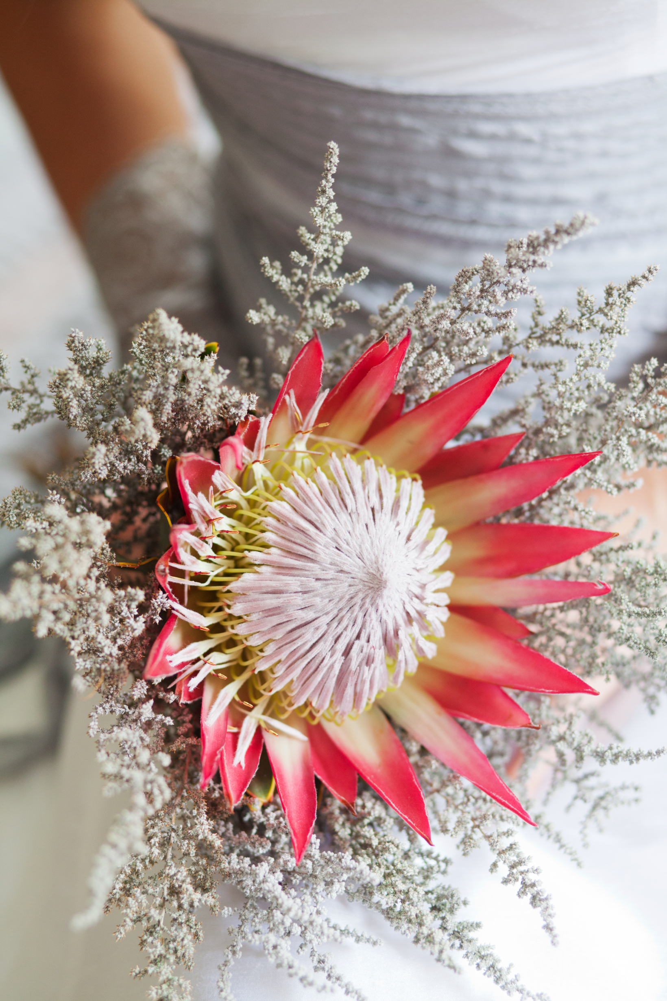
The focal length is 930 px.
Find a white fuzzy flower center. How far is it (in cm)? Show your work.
Location: (346, 586)
Edges: (316, 708), (372, 462)
Span in pixels = sqrt((372 - 316)^2 + (708 - 462)^2) = 252 px
Real span: about 8.2 cm
Depth = focal length * real span / span in pixels = 930 * 8.2 / 252 = 30.3 cm
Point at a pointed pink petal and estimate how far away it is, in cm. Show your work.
Location: (498, 490)
Edges: (436, 512), (598, 453)
Span in pixels = sqrt((598 - 436)^2 + (512 - 453)^2) = 172 px
Real span: about 6.0 cm
Depth = focal length * real span / span in pixels = 930 * 6.0 / 172 = 32.4 cm
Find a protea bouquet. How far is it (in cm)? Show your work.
Location: (360, 591)
Edges: (296, 859), (408, 334)
Span in pixels = sqrt((408 - 296)^2 + (859 - 334)^2) = 537 px
Real span: about 17.9 cm
Depth = focal length * real span / span in pixels = 930 * 17.9 / 537 = 31.0 cm
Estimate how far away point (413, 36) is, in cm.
37.4
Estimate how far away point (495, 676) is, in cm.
31.6
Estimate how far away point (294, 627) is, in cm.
29.9
